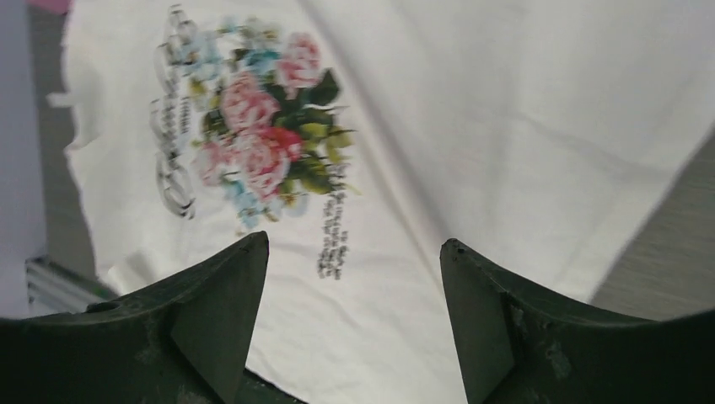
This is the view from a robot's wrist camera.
Work out whether the spot at [361, 328] or the spot at [237, 235] is the more distant one.
1. the spot at [237, 235] 2. the spot at [361, 328]
1
What's the distance between the spot at [495, 93] and the spot at [137, 267]?
1. 122.6 cm 2. 49.3 cm 3. 77.8 cm
2
Need to know how much deeper the spot at [137, 267] is than the spot at [495, 279].
1. 66.7 cm 2. 39.8 cm
2
The spot at [495, 93] and the spot at [336, 21]: which one is nearer to the camera?
1. the spot at [495, 93] 2. the spot at [336, 21]
1
How far does the spot at [613, 180] lie from the point of view of this shot?
1. 22.7 cm 2. 11.6 cm
1
